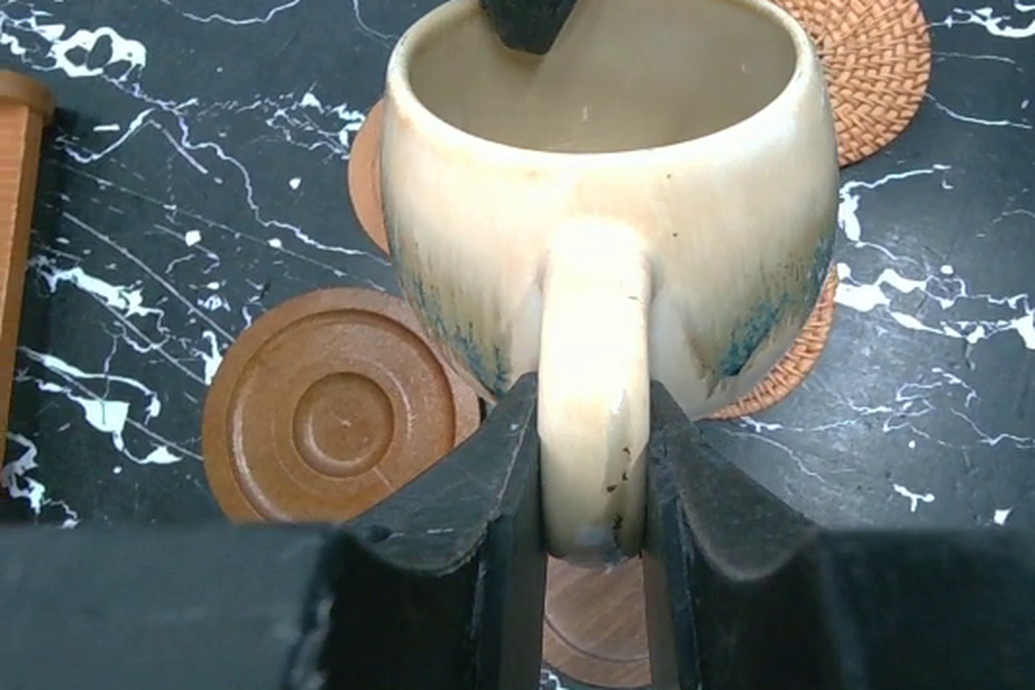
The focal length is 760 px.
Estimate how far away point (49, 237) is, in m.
0.32
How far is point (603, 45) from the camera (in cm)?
19.0
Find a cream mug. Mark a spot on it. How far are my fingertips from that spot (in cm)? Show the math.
Where the fingertips would meet: pixel (596, 398), depth ≈ 14.9 cm
Cream mug: pixel (599, 161), depth ≈ 12.2 cm
Forward = object depth − fingertip depth = 12.2 − 14.9 = -2.7 cm
Right of the fingertips ≈ 0.1 cm
Down from the fingertips ≈ -4.1 cm
Straight-line distance = √(forward² + right² + down²) = √((-2.7)² + 0.1² + (-4.1)²) = 4.9 cm
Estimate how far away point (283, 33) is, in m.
0.33
